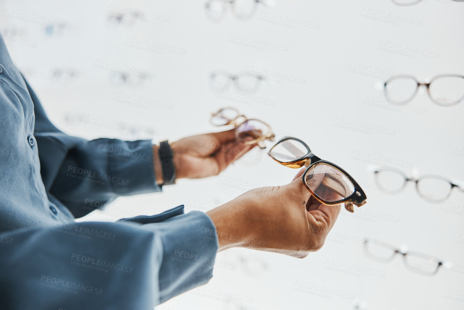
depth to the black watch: 473 millimetres.
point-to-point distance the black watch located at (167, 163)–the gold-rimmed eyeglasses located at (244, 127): 145 millimetres.
